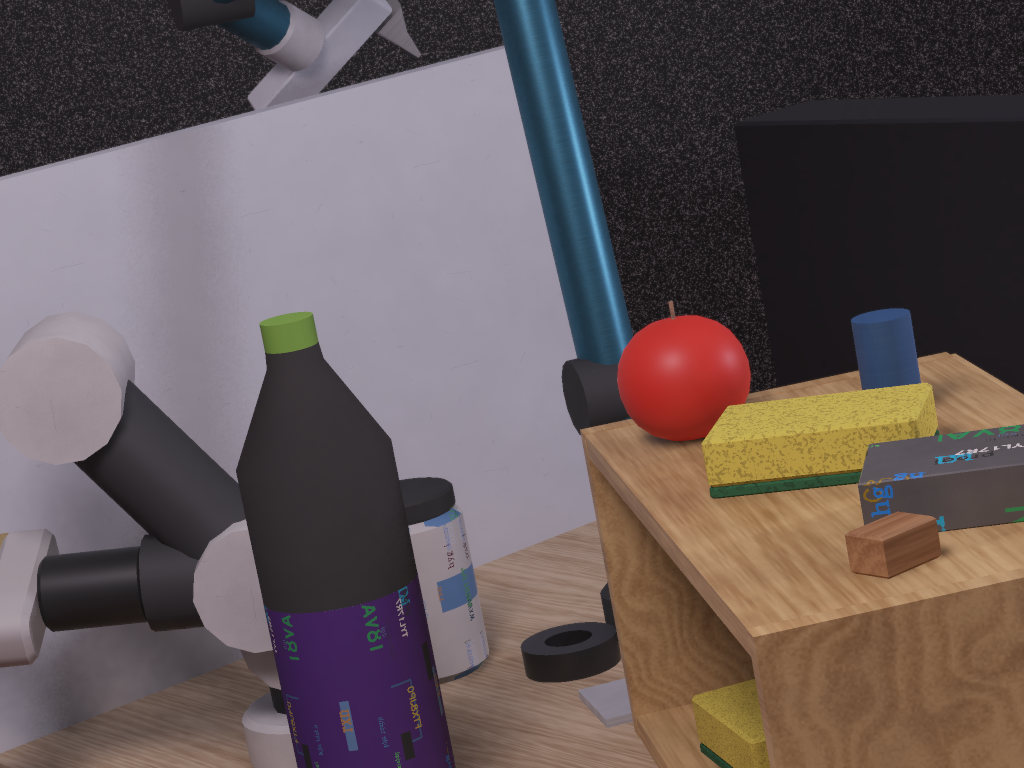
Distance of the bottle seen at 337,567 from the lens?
5.2 feet
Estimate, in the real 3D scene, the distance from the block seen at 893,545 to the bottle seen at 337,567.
1.2 feet
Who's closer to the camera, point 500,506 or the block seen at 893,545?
the block seen at 893,545
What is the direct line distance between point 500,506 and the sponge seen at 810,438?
2.4 feet
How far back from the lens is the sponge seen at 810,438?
5.0 feet
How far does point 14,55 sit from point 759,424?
9.5 feet
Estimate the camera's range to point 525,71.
6.3 feet
